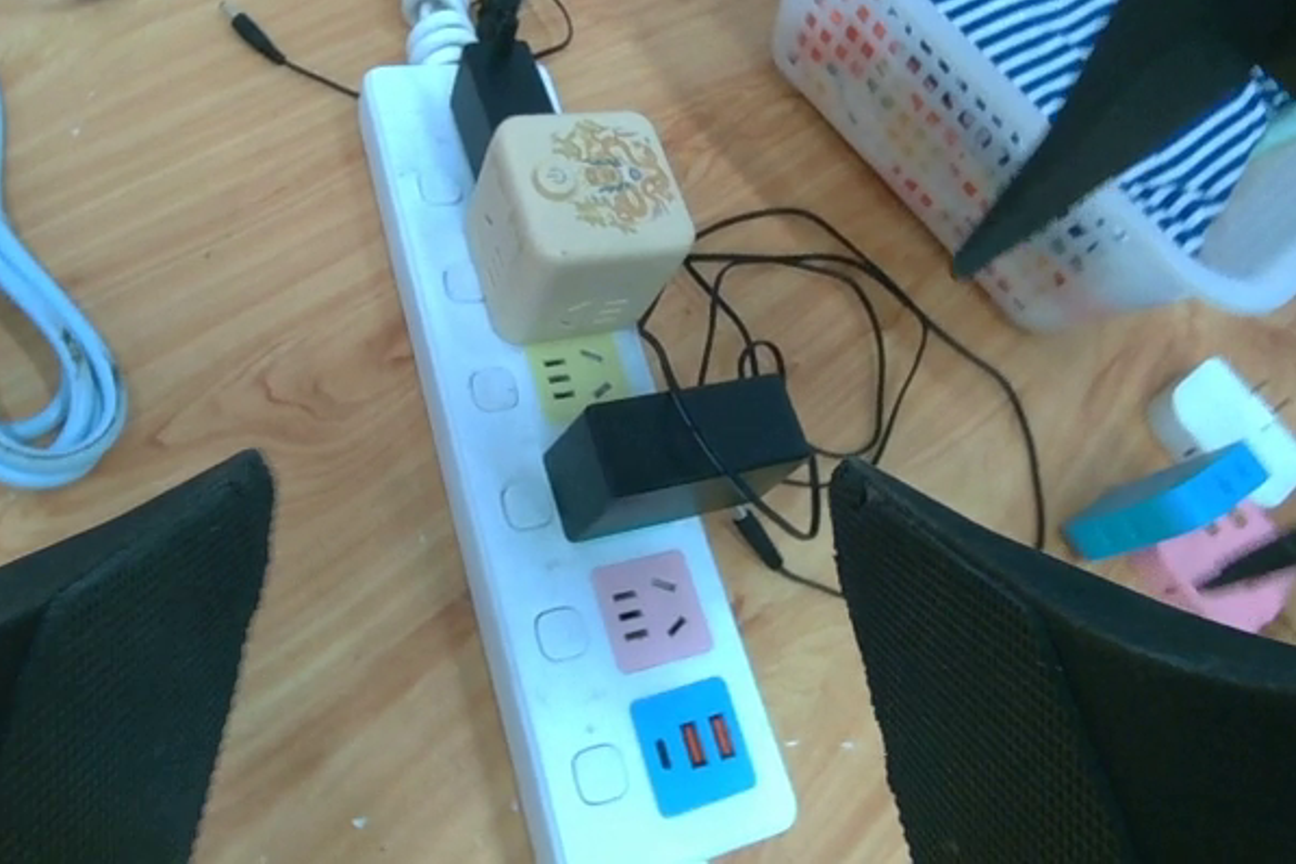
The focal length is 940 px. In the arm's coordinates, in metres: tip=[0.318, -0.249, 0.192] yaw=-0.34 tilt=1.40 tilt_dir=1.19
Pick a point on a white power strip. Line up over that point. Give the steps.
White power strip: at (648, 765)
Where the gripper would land: (419, 681)
Error right in the picture ≈ 0.067 m
Error up in the picture ≈ -0.025 m
Picture right, in the arm's axes = (cos(yaw), sin(yaw)) = (cos(-0.34), sin(-0.34)) = (0.943, -0.333)
Picture up, in the arm's axes = (-sin(yaw), cos(yaw)) = (0.333, 0.943)
Move = error right · picture right + error up · picture up = 0.067 · (0.943, -0.333) + (-0.025) · (0.333, 0.943) = (0.055, -0.046) m
Goal = tip + move = (0.318, -0.249) + (0.055, -0.046) = (0.373, -0.295) m
Distance to move = √(0.055² + (-0.046)²) = 0.072 m
Lined up already (within 0.02 m)? 0.072 ≥ 0.02, so no
